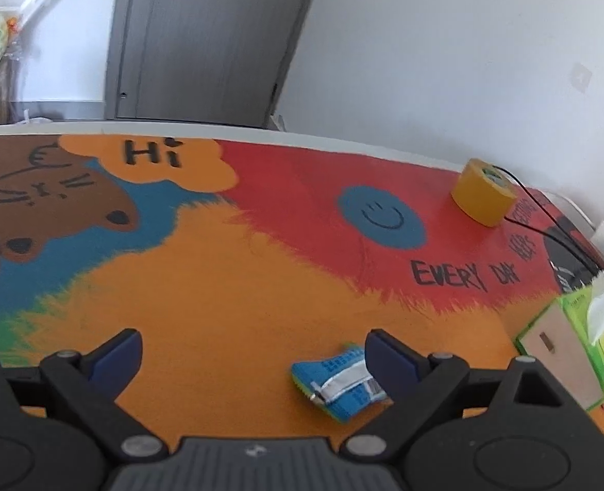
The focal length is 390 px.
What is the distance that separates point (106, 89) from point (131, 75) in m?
0.135

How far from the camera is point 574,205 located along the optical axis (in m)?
0.609

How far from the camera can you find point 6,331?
15.5 centimetres

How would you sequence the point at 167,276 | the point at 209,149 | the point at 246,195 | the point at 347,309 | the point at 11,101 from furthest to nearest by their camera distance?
the point at 11,101 > the point at 209,149 > the point at 246,195 > the point at 347,309 > the point at 167,276

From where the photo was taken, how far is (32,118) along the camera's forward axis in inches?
49.79

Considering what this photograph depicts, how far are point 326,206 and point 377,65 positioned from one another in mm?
1049

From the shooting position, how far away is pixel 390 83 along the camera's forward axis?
1137 mm

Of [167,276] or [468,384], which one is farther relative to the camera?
[167,276]

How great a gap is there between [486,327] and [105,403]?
305 mm

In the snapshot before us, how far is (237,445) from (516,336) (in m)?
0.322

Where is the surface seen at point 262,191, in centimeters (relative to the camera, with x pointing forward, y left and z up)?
(31.9, 3.3, 4.5)

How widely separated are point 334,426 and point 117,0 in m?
1.679

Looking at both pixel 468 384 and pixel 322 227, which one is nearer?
pixel 468 384

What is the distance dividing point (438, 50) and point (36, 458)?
1.153 metres

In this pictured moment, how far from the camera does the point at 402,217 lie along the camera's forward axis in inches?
14.53

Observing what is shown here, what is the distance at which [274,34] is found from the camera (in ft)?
5.267

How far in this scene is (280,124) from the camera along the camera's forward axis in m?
1.815

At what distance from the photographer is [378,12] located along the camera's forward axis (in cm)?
113.8

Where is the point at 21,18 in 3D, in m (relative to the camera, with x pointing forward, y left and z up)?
(0.981, 1.036, 0.884)

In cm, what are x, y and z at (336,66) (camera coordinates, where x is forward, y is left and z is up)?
(139.8, -15.0, 70.2)

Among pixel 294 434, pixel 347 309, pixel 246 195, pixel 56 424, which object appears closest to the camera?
pixel 56 424

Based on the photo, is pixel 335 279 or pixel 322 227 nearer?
pixel 335 279

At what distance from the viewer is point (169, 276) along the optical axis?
0.736 feet
